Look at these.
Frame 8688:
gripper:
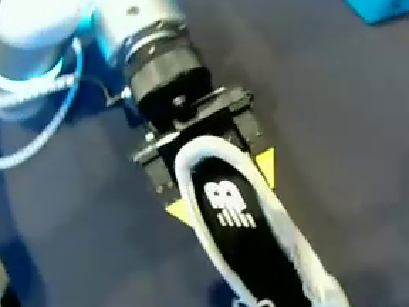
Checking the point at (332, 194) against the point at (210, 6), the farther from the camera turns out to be the point at (210, 6).
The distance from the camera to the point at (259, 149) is 295 millimetres.
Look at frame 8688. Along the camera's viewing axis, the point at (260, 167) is 291 millimetres out.
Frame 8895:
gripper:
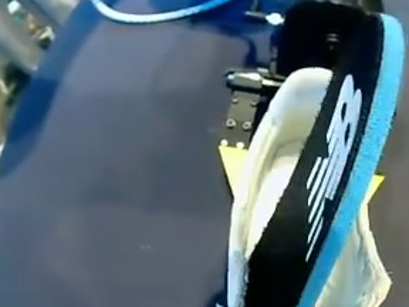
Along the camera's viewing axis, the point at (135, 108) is 305 millimetres out.
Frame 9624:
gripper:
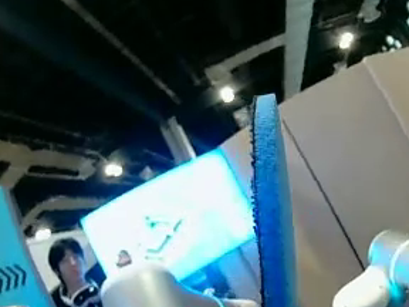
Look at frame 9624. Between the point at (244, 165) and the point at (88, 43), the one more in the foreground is the point at (244, 165).
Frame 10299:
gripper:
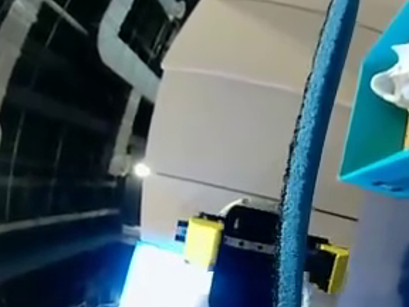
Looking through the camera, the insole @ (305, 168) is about 73 millimetres away.
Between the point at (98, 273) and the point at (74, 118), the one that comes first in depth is the point at (74, 118).
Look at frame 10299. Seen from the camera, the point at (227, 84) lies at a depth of 1810 millimetres.
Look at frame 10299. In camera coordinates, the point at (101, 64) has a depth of 4717 millimetres.
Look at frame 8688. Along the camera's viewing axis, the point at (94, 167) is 375 millimetres out.
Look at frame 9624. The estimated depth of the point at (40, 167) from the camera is 4921 millimetres.
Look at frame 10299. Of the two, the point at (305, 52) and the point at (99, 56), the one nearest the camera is the point at (305, 52).
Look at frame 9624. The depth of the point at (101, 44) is 3882 millimetres.
